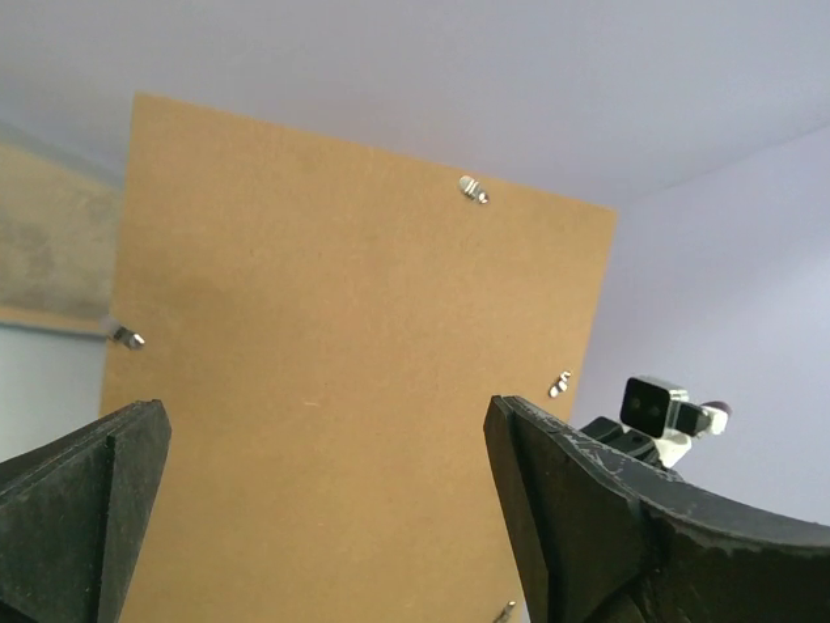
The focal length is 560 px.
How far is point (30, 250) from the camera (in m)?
0.520
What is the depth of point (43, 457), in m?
0.098
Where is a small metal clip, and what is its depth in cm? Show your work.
Position in the image: (119, 334)
Edges: (101, 321), (141, 347)
Span in pixels = √((141 - 101)² + (347 - 321)²) = 48 px
Actual span ≈ 2.1 cm
Distance = focal length × actual span / span in pixels = 560 × 2.1 / 48 = 24.5 cm
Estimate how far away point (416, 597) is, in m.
0.362
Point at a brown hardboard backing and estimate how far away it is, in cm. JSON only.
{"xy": [347, 301], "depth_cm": 30.0}
